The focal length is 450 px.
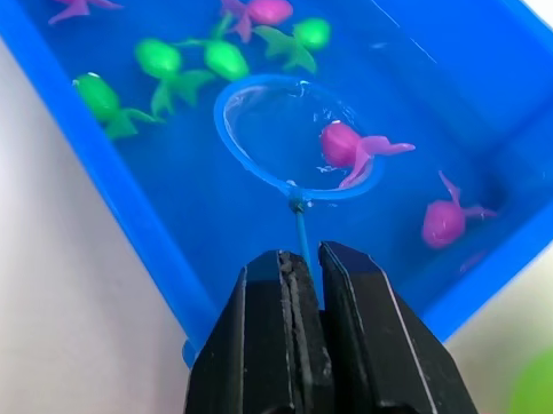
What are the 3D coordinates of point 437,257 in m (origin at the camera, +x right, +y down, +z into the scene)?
(0.072, 0.023, 0.200)

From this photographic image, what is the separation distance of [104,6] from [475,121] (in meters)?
0.19

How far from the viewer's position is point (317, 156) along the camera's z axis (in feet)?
0.67

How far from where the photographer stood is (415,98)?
0.23m

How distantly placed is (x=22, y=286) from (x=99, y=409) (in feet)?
0.19

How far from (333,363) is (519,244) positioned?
11.1 centimetres

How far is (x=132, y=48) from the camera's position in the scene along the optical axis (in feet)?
0.68

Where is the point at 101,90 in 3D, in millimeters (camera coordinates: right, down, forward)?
(-73, -49, 189)

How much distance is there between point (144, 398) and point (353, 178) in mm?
122

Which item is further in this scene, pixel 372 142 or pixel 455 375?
pixel 372 142

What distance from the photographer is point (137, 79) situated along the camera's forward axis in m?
0.20

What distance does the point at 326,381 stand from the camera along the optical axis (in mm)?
60

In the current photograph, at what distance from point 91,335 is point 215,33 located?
0.486ft

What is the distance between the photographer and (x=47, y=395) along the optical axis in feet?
0.53

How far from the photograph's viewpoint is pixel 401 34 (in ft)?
0.79

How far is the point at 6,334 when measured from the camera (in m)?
0.17

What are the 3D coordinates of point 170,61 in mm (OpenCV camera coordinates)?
(-47, -64, 200)

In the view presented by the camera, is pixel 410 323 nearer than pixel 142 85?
Yes

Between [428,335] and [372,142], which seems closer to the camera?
[428,335]

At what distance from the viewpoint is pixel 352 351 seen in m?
0.06

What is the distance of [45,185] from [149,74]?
0.07 m
